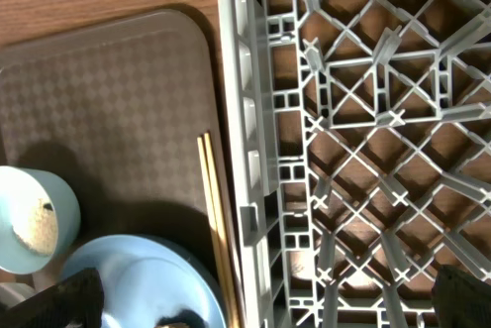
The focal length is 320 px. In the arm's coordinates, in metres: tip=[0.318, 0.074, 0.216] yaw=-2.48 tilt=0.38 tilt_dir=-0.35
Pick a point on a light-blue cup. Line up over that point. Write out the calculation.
Light-blue cup: pixel (1, 187)
Where the gripper would land: (317, 193)
Gap right in the image ≈ -0.348 m
Gap up in the image ≈ -0.006 m
Image right, in the arm's axes = (cos(yaw), sin(yaw)) = (cos(-2.48), sin(-2.48)) = (-0.789, -0.614)
Image up, in the arm's axes = (-sin(yaw), cos(yaw)) = (0.614, -0.789)
Move = gap right · image right + gap up · image up = -0.348 · (-0.789, -0.614) + (-0.006) · (0.614, -0.789) = (0.271, 0.218) m
New position = tip + move = (0.318, 0.074) + (0.271, 0.218) = (0.589, 0.292) m
Length of the move = √(0.271² + 0.218²) = 0.348 m
Already lined up (within 0.02 m)? 0.348 ≥ 0.02, so no
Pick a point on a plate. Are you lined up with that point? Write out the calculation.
Plate: pixel (161, 290)
Where the gripper would land: (317, 193)
Gap right in the image ≈ -0.176 m
Gap up in the image ≈ -0.124 m
Image right, in the arm's axes = (cos(yaw), sin(yaw)) = (cos(-2.48), sin(-2.48)) = (-0.789, -0.614)
Image up, in the arm's axes = (-sin(yaw), cos(yaw)) = (0.614, -0.789)
Move = gap right · image right + gap up · image up = -0.176 · (-0.789, -0.614) + (-0.124) · (0.614, -0.789) = (0.063, 0.206) m
New position = tip + move = (0.318, 0.074) + (0.063, 0.206) = (0.381, 0.280) m
Length of the move = √(0.063² + 0.206²) = 0.215 m
Lined up (within 0.02 m)? 0.215 ≥ 0.02, so no
